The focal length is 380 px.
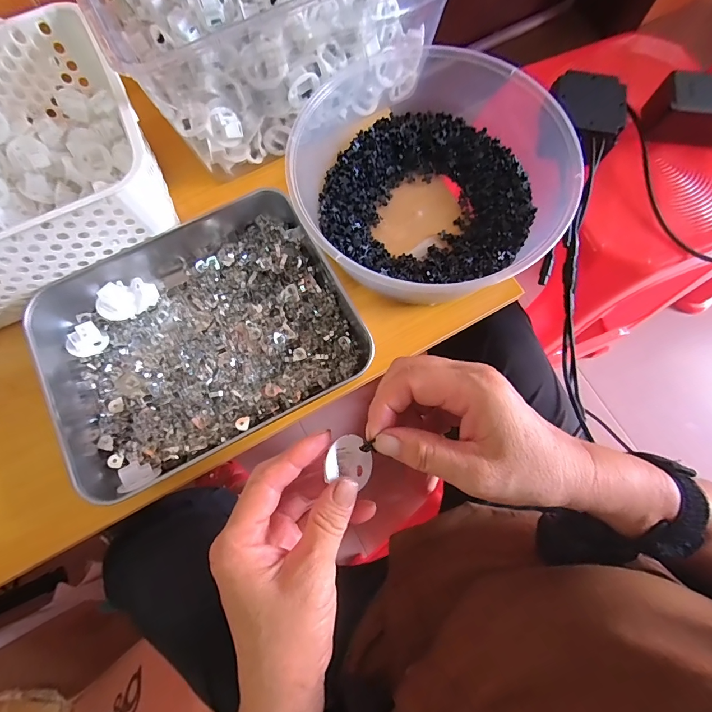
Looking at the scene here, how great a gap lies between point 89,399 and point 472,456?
323 millimetres

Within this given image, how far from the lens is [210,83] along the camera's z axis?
349 millimetres

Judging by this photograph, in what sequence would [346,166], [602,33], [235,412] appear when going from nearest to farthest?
[235,412], [346,166], [602,33]

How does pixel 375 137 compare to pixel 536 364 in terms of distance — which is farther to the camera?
pixel 536 364

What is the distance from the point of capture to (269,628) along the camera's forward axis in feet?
0.587

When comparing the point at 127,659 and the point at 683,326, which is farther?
the point at 683,326

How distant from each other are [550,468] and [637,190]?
41.3 cm

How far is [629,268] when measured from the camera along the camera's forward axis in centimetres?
43.2

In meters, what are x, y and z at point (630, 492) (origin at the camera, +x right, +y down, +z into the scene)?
(0.148, 0.073, 0.206)

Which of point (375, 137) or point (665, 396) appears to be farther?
point (665, 396)

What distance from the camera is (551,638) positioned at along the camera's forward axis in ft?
0.610

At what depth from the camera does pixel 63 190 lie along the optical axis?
1.230 feet

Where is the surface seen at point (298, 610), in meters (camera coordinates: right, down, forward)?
(-0.027, 0.120, 0.179)

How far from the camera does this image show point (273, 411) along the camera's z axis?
0.336 metres

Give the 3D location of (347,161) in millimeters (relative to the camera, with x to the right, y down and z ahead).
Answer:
(-8, -196, 387)

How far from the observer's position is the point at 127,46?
362 millimetres

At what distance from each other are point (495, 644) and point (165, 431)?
291 millimetres

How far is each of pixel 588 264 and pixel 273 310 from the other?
0.361 m

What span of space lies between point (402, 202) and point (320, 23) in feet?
0.592

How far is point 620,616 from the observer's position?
0.182m

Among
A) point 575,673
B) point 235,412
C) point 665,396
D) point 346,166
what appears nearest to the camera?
point 575,673

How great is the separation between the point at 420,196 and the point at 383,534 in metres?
0.647

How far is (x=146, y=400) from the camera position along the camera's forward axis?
338 millimetres
